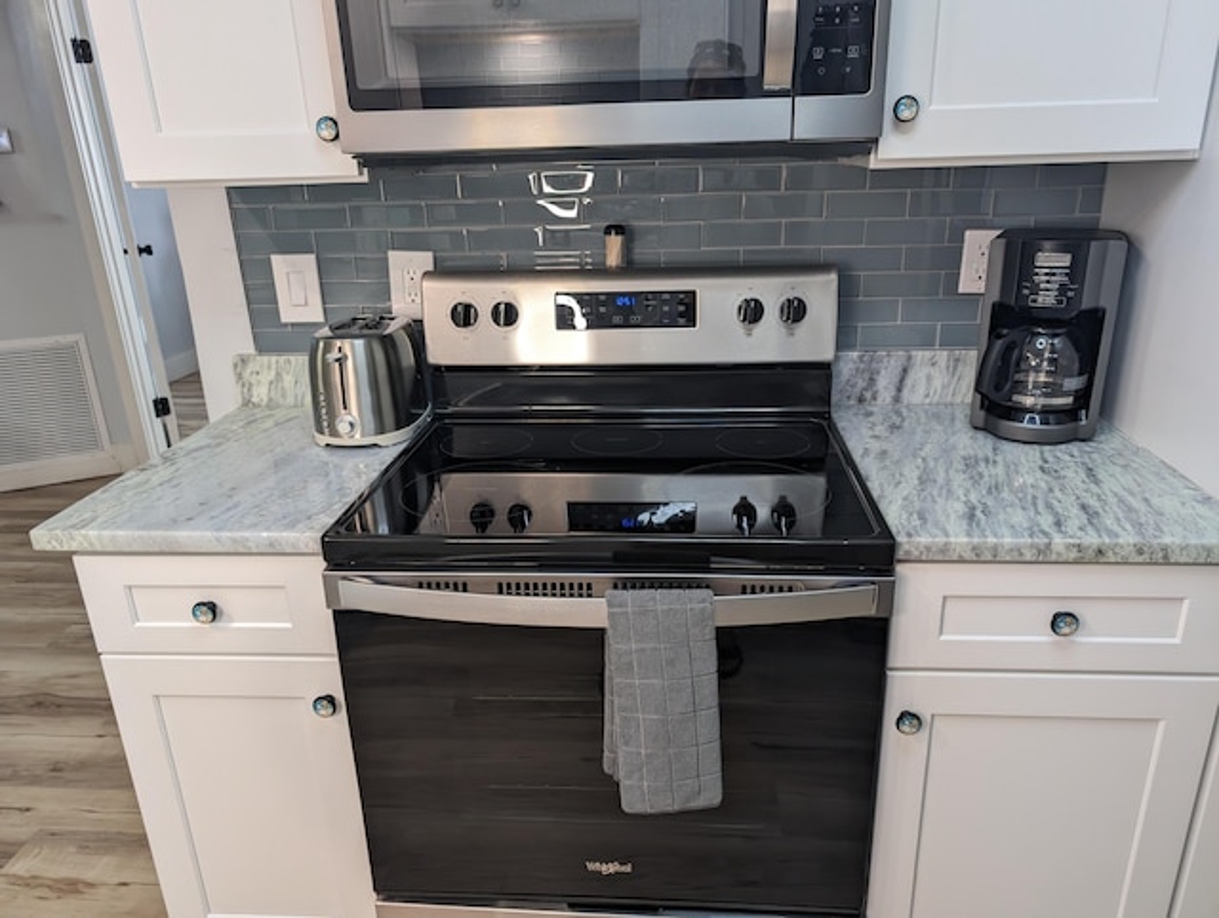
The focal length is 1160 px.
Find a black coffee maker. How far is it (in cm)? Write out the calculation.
Location: (1046, 334)
Endpoints: (1025, 440), (1067, 231)
Span in the image = sqrt((1067 - 1025)^2 + (440 - 231)^2) = 213 px
Actual span ≈ 32.2 cm
Depth = focal length * actual span / span in the image = 1160 * 32.2 / 213 = 175.4 cm
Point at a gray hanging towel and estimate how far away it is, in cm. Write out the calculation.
Location: (663, 699)
Endpoints: (658, 591), (667, 812)
Span in the image = sqrt((667 - 658)^2 + (812 - 591)^2) = 221 px
Actual span ≈ 28.7 cm
Depth = focal length * actual span / span in the image = 1160 * 28.7 / 221 = 150.6 cm
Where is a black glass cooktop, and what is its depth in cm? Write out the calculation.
Location: (619, 496)
Endpoints: (345, 513), (865, 496)
Span in the image = sqrt((865 - 345)^2 + (513 - 496)^2) = 520 px
Actual span ≈ 74.6 cm
Depth = focal length * actual span / span in the image = 1160 * 74.6 / 520 = 166.4 cm
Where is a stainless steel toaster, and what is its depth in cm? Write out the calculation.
Location: (362, 381)
Endpoints: (355, 444), (372, 317)
Span in the image = sqrt((372 - 355)^2 + (444 - 317)^2) = 128 px
Actual span ≈ 20.1 cm
Depth = focal length * actual span / span in the image = 1160 * 20.1 / 128 = 182.2 cm
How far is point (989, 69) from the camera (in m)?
1.601
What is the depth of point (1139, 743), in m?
1.602
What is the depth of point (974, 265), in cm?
193.5
